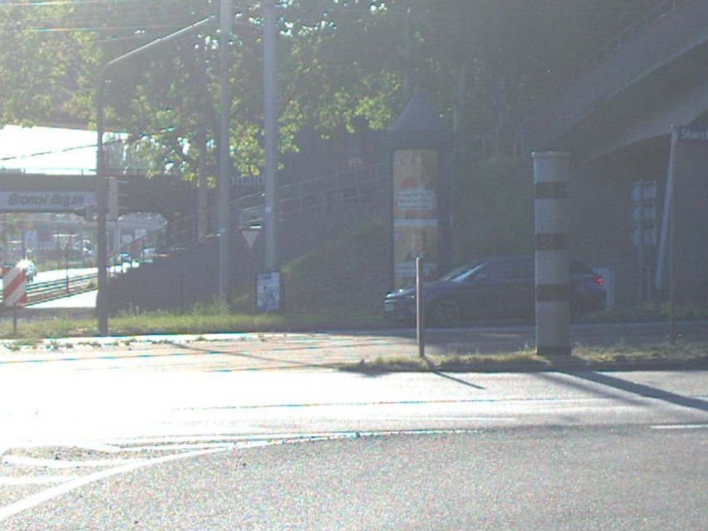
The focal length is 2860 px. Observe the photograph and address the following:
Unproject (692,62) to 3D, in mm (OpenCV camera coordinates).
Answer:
(7993, -4766, 67756)

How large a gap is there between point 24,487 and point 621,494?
12.4 ft

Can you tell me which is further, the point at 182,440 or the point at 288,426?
the point at 288,426

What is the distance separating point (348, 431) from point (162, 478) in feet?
15.1

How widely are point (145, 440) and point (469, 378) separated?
978 centimetres

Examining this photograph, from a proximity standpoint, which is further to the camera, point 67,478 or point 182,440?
point 182,440

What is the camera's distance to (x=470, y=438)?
22.5 metres

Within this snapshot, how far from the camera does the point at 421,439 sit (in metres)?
22.1

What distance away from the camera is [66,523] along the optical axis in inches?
619

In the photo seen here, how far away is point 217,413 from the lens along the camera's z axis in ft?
83.1

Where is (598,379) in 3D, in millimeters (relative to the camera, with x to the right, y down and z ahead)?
(2648, 1232, 31101)

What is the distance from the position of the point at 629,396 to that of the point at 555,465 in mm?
8356

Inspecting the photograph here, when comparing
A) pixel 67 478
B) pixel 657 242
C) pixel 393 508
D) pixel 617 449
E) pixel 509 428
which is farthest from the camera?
pixel 657 242

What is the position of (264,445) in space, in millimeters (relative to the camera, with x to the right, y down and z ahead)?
(-675, 1359, 21678)

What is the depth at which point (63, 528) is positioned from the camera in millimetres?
15298

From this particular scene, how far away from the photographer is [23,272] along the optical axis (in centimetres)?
5820

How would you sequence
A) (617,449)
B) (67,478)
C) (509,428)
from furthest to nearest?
1. (509,428)
2. (617,449)
3. (67,478)

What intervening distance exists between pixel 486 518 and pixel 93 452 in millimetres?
5476

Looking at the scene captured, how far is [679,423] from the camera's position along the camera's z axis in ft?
79.6

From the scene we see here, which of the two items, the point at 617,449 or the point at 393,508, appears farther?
the point at 617,449

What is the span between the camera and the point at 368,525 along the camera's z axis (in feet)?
51.6

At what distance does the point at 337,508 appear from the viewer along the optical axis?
16.7 metres

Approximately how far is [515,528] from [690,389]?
1379 centimetres
